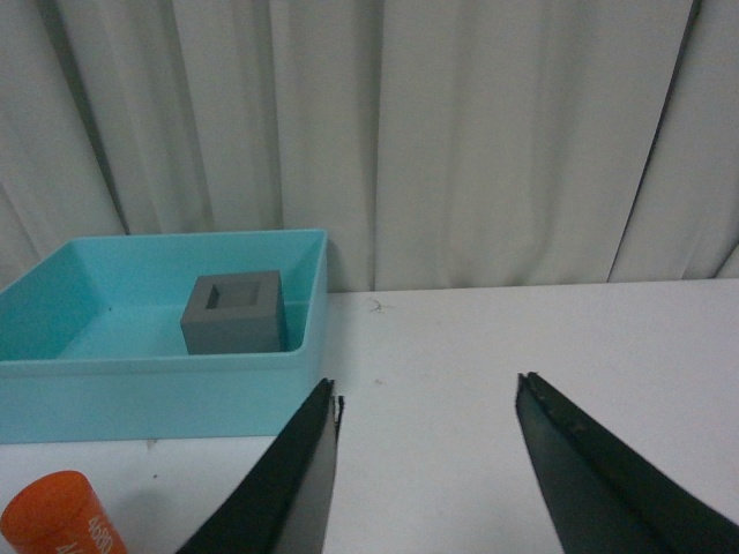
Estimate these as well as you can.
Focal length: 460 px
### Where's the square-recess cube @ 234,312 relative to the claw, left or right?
Looks like left.

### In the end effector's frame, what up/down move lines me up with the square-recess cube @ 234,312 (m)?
It's 0.175 metres down in the gripper's frame.

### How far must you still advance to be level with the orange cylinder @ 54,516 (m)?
0.089 metres.

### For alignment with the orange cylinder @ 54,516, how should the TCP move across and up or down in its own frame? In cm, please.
It's 19.7 centimetres left and 18.8 centimetres down in the gripper's frame.

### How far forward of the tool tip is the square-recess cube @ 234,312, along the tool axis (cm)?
Around 29.0 centimetres forward.

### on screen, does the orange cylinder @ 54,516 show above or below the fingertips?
The orange cylinder @ 54,516 appears below the fingertips in the photo.

